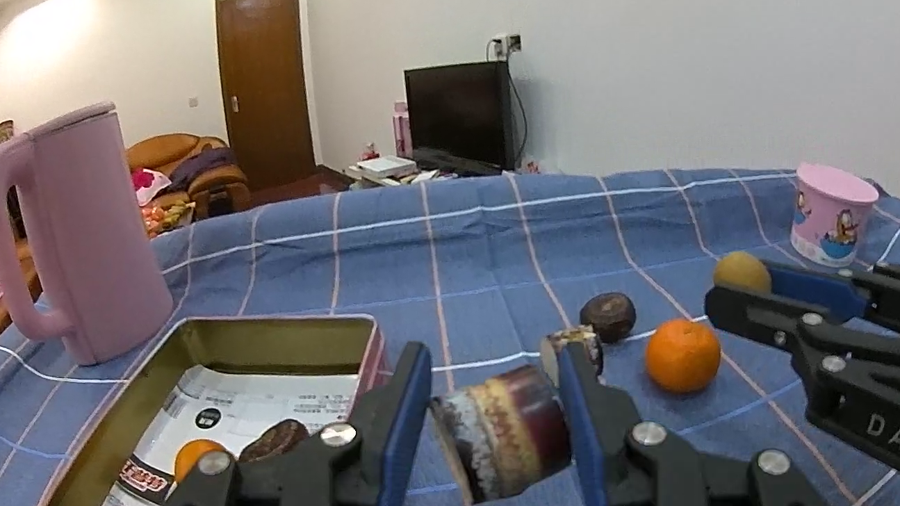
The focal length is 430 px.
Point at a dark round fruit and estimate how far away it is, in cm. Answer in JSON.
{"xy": [609, 317], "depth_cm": 27.3}
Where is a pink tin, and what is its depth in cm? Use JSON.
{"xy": [367, 327], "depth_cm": 23.2}
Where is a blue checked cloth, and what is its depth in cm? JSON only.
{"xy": [478, 259], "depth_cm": 38.0}
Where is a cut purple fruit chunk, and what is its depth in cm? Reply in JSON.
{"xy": [506, 433], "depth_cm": 9.6}
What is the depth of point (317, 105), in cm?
392.8
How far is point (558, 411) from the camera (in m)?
0.102
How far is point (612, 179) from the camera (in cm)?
42.6
